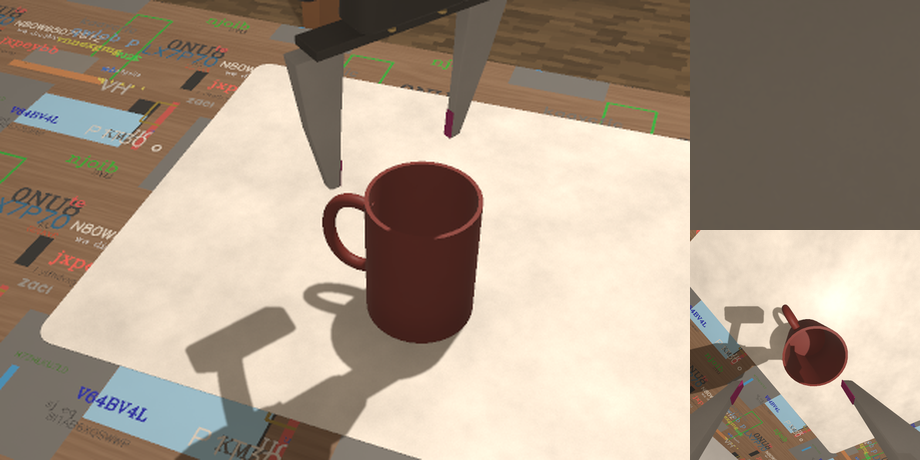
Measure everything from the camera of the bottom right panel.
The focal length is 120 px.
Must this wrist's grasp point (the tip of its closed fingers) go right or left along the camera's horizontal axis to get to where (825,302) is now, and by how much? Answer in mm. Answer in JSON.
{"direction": "right", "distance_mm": 49}

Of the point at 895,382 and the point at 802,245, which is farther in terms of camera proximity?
the point at 895,382

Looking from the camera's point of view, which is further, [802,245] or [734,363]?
[734,363]

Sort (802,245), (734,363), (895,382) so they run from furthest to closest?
(895,382) → (734,363) → (802,245)

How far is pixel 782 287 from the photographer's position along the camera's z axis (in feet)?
0.697

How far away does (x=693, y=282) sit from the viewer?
194 millimetres

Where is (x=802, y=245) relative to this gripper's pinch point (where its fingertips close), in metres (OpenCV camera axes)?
(0.006, -0.201, 0.098)

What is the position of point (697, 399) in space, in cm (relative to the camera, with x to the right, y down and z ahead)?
(-27.8, 14.1, 26.7)

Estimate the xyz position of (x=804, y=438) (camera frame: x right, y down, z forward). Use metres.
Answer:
(-0.003, 0.262, 0.329)

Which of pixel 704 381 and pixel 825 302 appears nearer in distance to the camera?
pixel 825 302

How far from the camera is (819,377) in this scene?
0.169m

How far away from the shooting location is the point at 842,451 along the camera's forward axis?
0.351 meters

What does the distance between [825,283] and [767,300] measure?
0.112 meters

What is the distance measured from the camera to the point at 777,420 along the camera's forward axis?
0.995 feet

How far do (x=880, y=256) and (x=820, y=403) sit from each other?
1.042 feet

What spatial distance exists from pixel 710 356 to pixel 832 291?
0.291 metres

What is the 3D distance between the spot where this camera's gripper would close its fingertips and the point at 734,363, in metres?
0.213

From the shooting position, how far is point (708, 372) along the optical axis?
24.8cm

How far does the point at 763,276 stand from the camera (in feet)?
0.669

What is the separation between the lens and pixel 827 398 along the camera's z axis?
293 millimetres

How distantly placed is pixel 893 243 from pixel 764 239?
213 millimetres

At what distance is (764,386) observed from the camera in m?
0.271

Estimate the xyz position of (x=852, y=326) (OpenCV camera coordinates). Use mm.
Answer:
(92, -38, 245)

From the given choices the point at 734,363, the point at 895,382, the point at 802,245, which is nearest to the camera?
the point at 802,245

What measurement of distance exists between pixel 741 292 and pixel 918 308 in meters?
0.332

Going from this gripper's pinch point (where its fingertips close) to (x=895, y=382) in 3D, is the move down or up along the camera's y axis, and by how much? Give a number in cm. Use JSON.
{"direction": "down", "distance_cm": 5.1}

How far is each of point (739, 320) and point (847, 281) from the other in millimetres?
219
